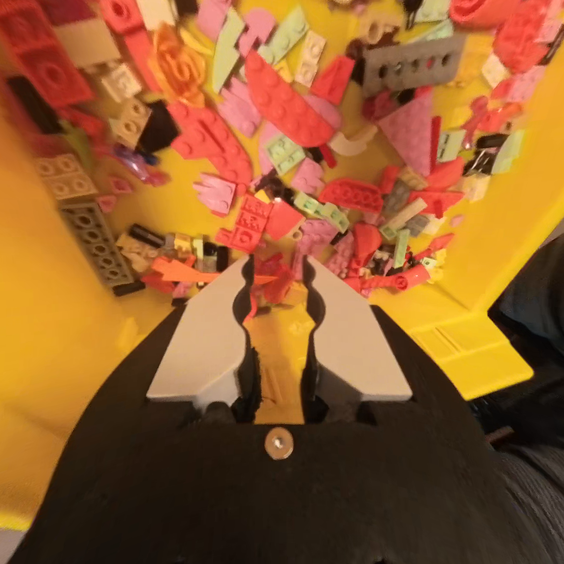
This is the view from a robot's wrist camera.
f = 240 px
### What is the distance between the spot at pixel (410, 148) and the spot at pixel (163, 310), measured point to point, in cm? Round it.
That's roughly 19 centimetres.

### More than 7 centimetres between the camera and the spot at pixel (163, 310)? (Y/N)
Y.

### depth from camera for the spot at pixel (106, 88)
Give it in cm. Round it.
Close to 9 centimetres.

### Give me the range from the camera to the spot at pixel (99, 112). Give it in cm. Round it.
10 centimetres.

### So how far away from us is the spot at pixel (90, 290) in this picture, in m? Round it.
Approximately 0.12 metres.

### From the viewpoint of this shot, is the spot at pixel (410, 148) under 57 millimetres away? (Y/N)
N.

